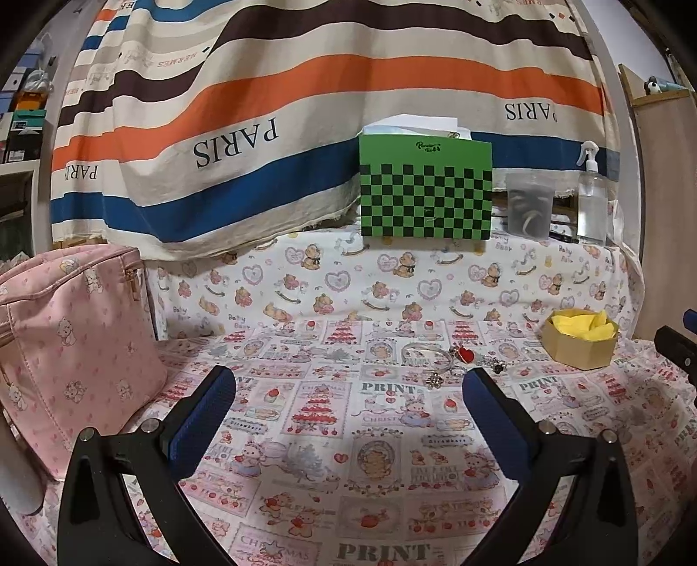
Question: camera to the spot at x=345, y=164 longer than camera to the spot at x=416, y=427?
Answer: Yes

Question: What distance is the spot at x=548, y=141 from the camera at?
Answer: Approx. 0.330m

Question: Could you check which is nearer to the camera, the spot at x=457, y=411 or the spot at x=168, y=242?
Answer: The spot at x=457, y=411

Question: Is the spot at x=366, y=301 more than 0.8m from where the picture was taken?
Answer: No

Question: What's the range from the camera to the spot at x=411, y=432?
Answer: Approx. 0.196m

